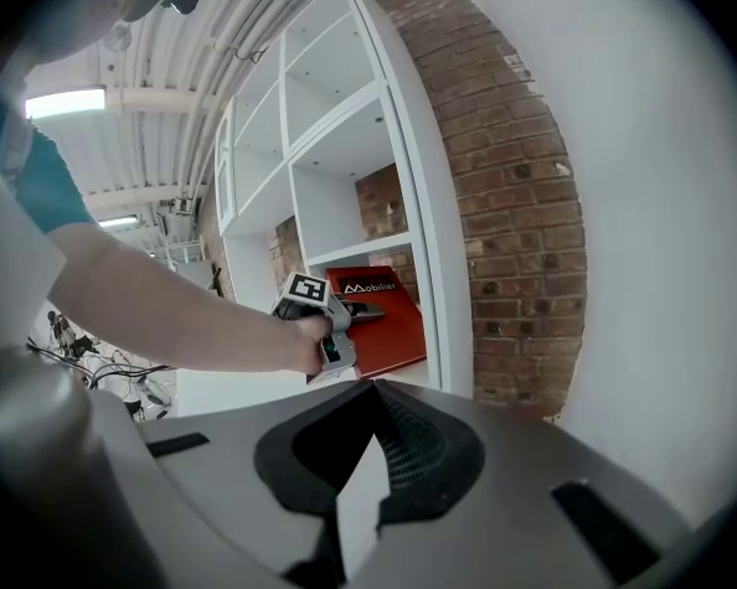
What's the camera depth reading for the spot at (x=544, y=296)? Roughly is fine. 38 centimeters
If you measured straight from the spot at (x=398, y=243) to the spot at (x=544, y=296) with a ruler, what would you get? Roughly is fine. 43 centimeters
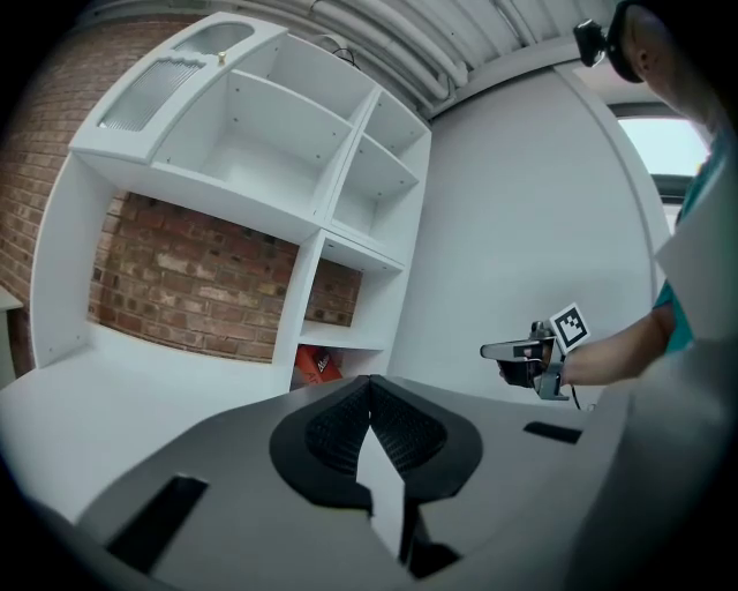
What's the camera depth reading for the spot at (x=281, y=348)? Roughly is fine. 42 centimeters
If you measured straight from the spot at (x=318, y=246) to the spot at (x=432, y=350) with a ruler, what would you get? Roughly is fine. 68 centimeters
